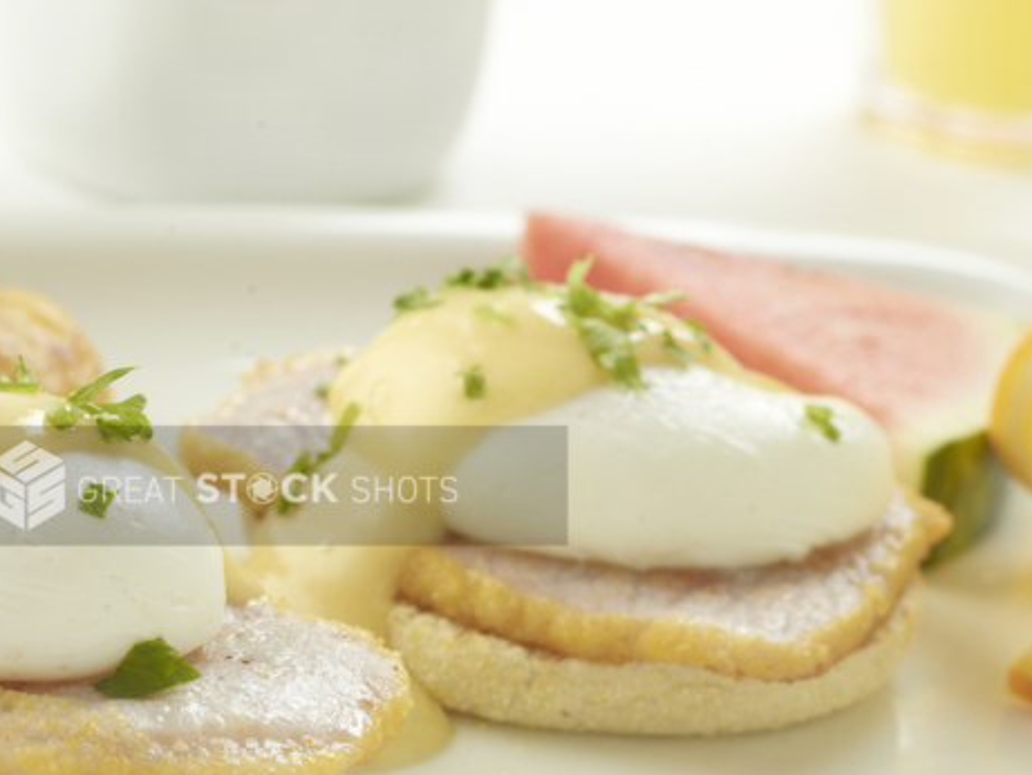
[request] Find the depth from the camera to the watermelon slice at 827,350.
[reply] 62 centimeters
